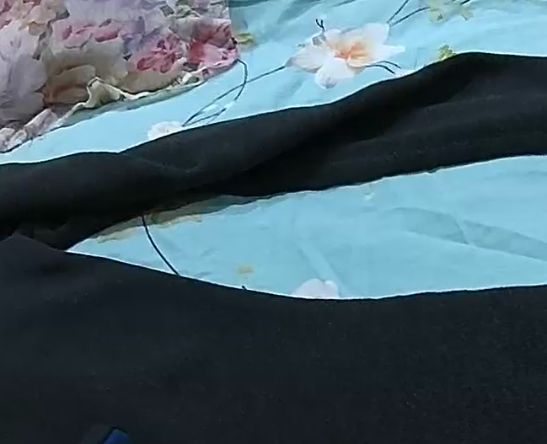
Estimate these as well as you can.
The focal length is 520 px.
what is distance of the spot at pixel x=174, y=209 to the camera
323 mm
what is distance of the spot at pixel x=399, y=154 to the camera
293 mm
what is distance of the spot at pixel x=280, y=295 to the camera
239 mm
what is distance of the spot at pixel x=53, y=6 to the camera
500 mm
what is distance of the spot at pixel x=216, y=137 to the camera
315 mm
what is distance of the spot at pixel x=175, y=333 to the camera
235 mm
Depth to the spot at pixel x=454, y=214, please.
244 mm
Estimate the distance that separates the spot at pixel x=399, y=154 and the spot at pixel x=454, y=214.
63 mm
